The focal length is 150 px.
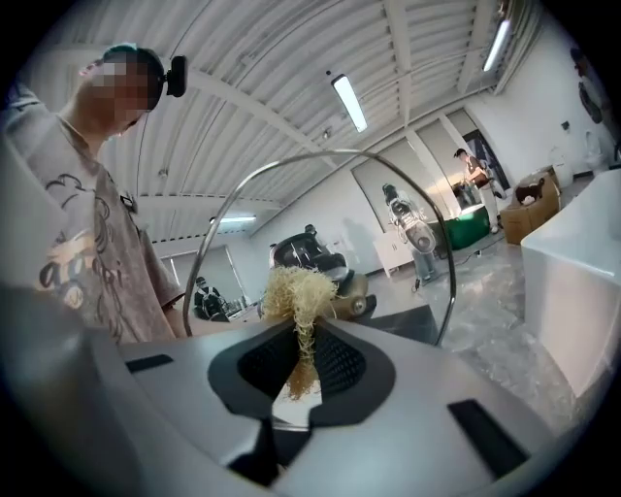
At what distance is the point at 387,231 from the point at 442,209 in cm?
134.9

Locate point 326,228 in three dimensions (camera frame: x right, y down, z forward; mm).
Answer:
(483, -434, 3840)

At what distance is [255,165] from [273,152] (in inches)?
15.44

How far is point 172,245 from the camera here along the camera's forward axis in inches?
124.25

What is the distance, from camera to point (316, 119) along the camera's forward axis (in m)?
1.884

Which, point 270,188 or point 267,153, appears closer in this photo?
point 267,153

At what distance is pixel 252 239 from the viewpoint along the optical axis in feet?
17.122

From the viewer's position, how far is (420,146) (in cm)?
240.1

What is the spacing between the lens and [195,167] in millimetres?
1705

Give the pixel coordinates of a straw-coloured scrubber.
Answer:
[300, 288]

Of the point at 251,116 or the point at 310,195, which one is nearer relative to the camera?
the point at 251,116

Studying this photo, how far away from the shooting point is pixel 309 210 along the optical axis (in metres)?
4.004

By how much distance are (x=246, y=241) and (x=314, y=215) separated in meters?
2.763

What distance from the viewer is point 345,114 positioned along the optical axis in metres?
1.660

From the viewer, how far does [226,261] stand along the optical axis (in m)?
4.401

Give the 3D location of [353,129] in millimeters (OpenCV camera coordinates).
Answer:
(894, -2272, 2380)

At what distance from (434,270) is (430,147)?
273.6 centimetres

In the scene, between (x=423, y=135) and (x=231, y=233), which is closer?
(x=423, y=135)
